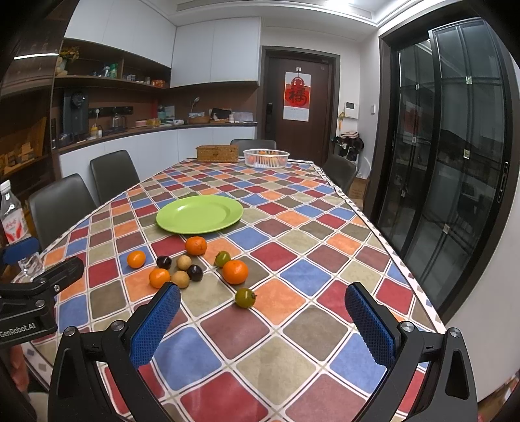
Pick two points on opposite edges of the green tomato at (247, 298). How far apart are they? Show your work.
True span ≈ 2.7 cm
Edge pixels: (235, 295), (255, 300)
Span in pixels = sqrt((255 - 235)^2 + (300 - 295)^2) = 21 px
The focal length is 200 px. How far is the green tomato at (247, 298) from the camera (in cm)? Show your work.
Distance = focal length * true span / span in pixels = 200 * 2.7 / 21 = 25.7 cm
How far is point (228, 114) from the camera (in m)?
2.075
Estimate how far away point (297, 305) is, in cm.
26.4
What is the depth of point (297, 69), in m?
1.980
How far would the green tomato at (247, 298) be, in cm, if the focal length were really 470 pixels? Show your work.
Distance = focal length * true span / span in pixels = 470 * 2.7 / 21 = 60.4 cm
